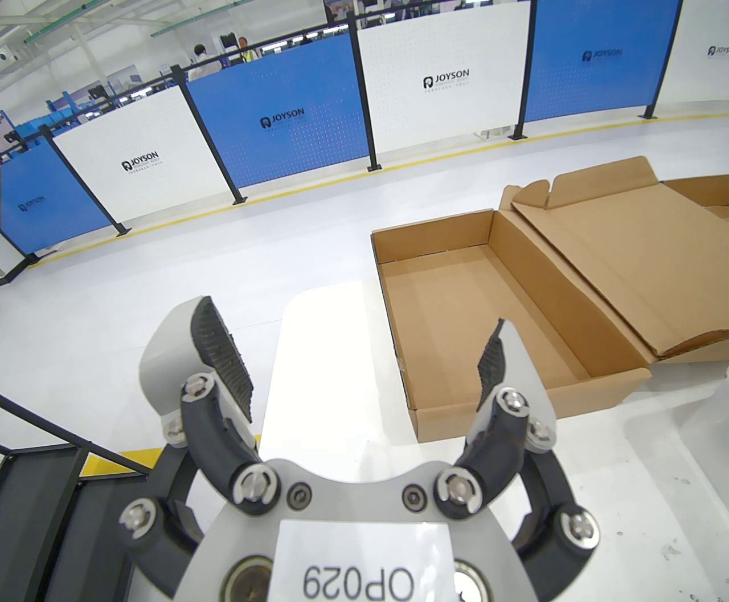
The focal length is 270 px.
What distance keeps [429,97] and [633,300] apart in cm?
280.2

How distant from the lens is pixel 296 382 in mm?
350

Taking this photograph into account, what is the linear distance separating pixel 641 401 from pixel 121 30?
17.346 ft

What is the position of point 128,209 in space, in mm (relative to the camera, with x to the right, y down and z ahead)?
(-2327, -1015, 2694)

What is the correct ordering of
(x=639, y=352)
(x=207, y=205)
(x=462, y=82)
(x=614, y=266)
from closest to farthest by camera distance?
(x=639, y=352)
(x=614, y=266)
(x=462, y=82)
(x=207, y=205)

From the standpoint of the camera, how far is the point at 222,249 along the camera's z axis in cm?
211.2

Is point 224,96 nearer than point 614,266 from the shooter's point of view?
No

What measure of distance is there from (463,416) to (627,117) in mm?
4077

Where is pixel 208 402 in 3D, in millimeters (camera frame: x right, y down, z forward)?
(-44, 29, 82)

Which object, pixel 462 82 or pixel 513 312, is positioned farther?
pixel 462 82

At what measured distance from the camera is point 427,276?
0.44 m

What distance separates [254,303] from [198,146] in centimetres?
192.6

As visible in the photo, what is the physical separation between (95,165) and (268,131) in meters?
1.64

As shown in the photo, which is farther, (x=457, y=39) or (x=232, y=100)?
(x=232, y=100)

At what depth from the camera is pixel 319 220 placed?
84.67 inches

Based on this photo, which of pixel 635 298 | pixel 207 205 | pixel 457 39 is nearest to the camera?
pixel 635 298

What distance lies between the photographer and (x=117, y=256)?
2383 mm

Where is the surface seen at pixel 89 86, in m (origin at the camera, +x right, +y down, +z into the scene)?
(-3.388, -2.822, 3.092)

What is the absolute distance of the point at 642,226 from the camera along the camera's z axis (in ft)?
1.21

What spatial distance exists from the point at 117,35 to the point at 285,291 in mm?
4192

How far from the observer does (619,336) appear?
9.81 inches

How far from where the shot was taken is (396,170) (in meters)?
2.56

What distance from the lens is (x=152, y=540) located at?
60mm
